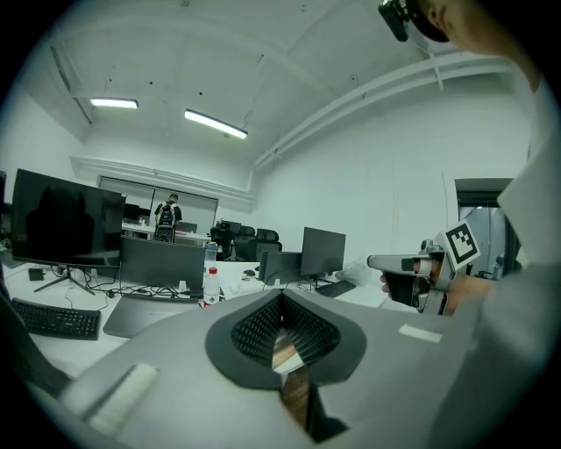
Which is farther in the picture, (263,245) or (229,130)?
(229,130)

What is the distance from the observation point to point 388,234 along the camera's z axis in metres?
1.118

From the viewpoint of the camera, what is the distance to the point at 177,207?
2241mm

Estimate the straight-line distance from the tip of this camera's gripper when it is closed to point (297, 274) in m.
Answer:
0.990

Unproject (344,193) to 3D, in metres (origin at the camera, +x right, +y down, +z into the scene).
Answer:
(0.851, -0.402, 1.611)

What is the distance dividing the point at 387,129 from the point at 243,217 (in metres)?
3.827

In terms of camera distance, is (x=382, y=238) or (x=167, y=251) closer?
(x=167, y=251)

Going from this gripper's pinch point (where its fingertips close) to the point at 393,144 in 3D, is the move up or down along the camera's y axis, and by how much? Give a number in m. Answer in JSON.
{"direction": "up", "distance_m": 0.973}

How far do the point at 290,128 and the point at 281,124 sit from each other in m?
0.209

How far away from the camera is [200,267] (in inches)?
25.45

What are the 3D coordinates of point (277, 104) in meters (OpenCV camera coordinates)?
(-0.051, -2.220, 1.966)

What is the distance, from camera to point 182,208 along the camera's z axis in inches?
122.15

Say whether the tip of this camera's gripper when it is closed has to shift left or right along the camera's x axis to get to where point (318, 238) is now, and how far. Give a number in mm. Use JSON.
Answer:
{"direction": "right", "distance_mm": 291}

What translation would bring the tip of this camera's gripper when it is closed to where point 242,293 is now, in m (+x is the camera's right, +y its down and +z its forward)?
(-0.235, 0.365, 0.615)

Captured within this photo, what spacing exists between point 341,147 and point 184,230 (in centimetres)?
378.2

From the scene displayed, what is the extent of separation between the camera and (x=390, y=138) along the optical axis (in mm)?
1126

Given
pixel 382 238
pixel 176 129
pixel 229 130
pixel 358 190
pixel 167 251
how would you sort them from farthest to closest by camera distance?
1. pixel 176 129
2. pixel 229 130
3. pixel 358 190
4. pixel 382 238
5. pixel 167 251

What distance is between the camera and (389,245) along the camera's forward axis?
109.4 centimetres

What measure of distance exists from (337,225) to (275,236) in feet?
2.729

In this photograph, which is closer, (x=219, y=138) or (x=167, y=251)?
(x=167, y=251)

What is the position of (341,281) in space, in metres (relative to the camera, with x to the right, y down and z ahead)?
(0.551, 0.524, 1.071)

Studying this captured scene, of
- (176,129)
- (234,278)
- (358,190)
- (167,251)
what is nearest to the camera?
(167,251)

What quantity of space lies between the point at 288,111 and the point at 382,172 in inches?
81.57

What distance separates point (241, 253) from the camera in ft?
5.995

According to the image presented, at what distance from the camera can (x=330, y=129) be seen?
193.2cm

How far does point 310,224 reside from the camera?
6.656 feet

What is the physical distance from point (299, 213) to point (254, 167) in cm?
206.2
